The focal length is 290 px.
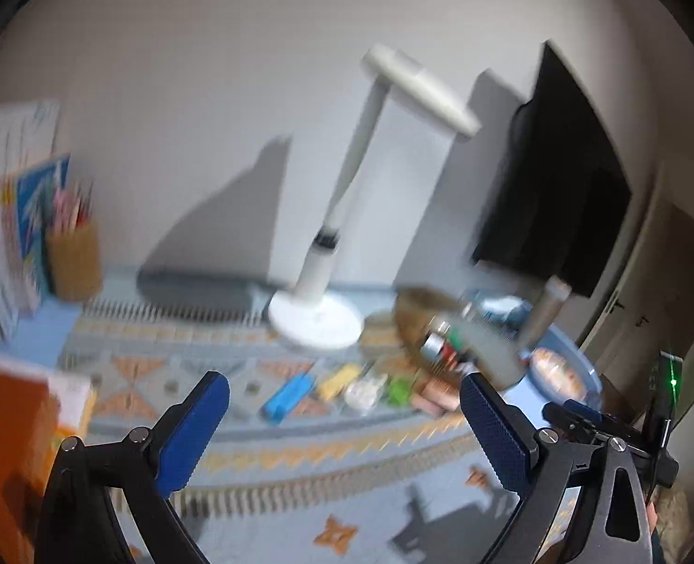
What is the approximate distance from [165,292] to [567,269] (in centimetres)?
105.5

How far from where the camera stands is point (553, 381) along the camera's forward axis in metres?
0.524

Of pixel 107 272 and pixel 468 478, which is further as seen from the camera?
pixel 107 272

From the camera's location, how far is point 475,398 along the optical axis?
9.5 cm

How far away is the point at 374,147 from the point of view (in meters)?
0.456

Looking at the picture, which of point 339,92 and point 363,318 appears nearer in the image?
point 339,92

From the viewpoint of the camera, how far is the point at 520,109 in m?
0.488

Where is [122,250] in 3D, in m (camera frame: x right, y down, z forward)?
(-0.384, -0.058, 0.380)

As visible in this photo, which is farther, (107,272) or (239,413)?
(107,272)

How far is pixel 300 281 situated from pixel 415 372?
24.1 cm

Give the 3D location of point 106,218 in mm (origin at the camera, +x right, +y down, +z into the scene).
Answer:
(-396, -110, 343)

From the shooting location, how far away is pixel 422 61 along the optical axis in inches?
15.24

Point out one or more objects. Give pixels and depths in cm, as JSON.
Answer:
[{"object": "patterned blue table mat", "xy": [298, 508], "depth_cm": 20.1}]

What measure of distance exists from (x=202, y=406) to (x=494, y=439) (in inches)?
3.89

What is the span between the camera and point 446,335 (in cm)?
52.0

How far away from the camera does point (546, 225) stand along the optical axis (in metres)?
0.566

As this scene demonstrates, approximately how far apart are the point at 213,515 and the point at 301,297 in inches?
14.07

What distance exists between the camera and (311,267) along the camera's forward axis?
17.71 inches
